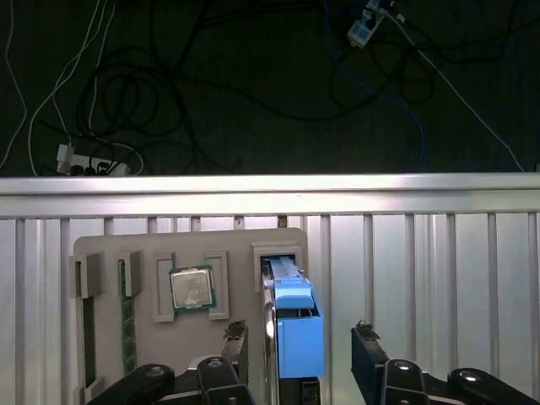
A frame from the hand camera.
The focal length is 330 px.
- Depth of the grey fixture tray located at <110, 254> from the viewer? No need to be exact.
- 0.29 metres.
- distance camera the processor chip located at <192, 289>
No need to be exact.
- 0.28 metres.
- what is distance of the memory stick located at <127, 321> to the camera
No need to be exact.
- 0.28 metres.
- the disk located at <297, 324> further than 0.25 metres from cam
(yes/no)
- No.
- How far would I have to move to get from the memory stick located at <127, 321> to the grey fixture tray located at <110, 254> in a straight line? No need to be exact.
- 0.06 metres.
